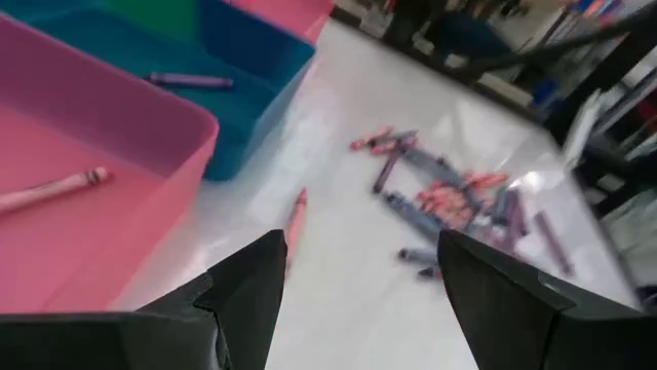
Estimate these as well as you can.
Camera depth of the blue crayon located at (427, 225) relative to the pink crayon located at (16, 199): farther.
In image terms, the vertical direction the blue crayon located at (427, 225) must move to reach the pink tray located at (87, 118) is up.
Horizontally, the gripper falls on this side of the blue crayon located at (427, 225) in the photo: left
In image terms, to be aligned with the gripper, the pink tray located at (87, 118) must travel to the right.
